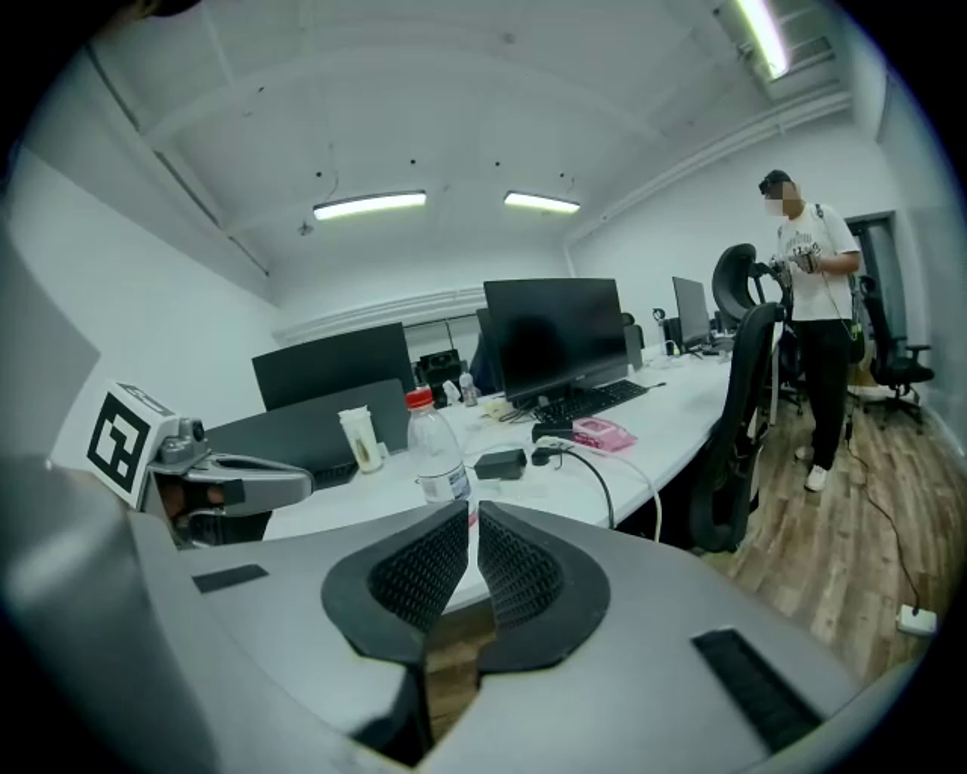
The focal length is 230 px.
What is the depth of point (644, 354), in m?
1.45
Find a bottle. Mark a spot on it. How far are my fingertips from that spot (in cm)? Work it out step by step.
Where the fingertips would meet: at (465, 492), depth ≈ 10.7 cm
Bottle: at (434, 449), depth ≈ 26.6 cm
Ahead = object depth − fingertip depth = 26.6 − 10.7 = 15.9 cm
Right of the fingertips ≈ -4.7 cm
Down from the fingertips ≈ 2.5 cm
Distance = √(ahead² + right² + down²) = √(15.9² + (-4.7)² + 2.5²) = 16.8 cm
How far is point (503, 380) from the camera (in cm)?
67.8
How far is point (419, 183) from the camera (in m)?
2.11
